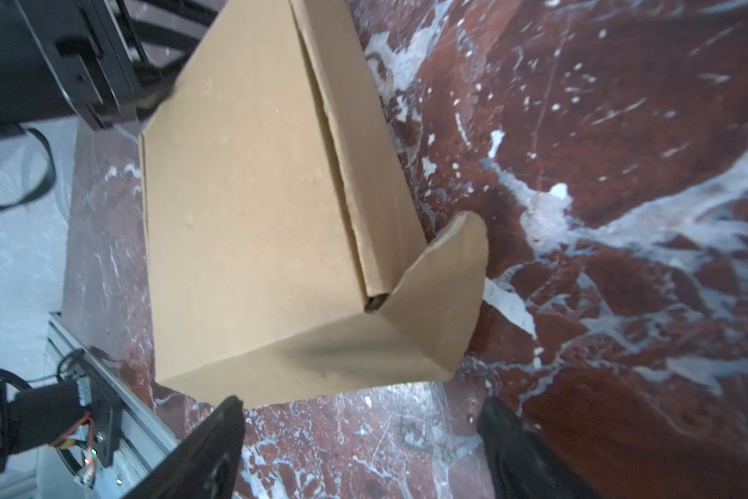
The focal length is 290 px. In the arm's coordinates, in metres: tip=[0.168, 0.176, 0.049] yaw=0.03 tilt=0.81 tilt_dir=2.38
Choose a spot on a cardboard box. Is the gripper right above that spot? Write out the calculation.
Cardboard box: pixel (285, 231)
Spot straight below the gripper: (390, 390)
Offset right in the image ≈ -0.027 m
Offset up in the image ≈ 0.056 m
Image right, in the arm's axes = (cos(yaw), sin(yaw)) = (cos(0.03), sin(0.03)) = (1.000, 0.030)
Image up, in the arm's axes = (-sin(yaw), cos(yaw)) = (-0.030, 1.000)
Move = offset right × image right + offset up × image up = -0.027 × (1.000, 0.030) + 0.056 × (-0.030, 1.000) = (-0.029, 0.055) m
Goal = tip + move = (0.168, 0.176) + (-0.029, 0.055) = (0.139, 0.231) m
Distance to move = √((-0.029)² + 0.055²) = 0.062 m
Lined up (within 0.02 m)? 0.062 ≥ 0.02, so no
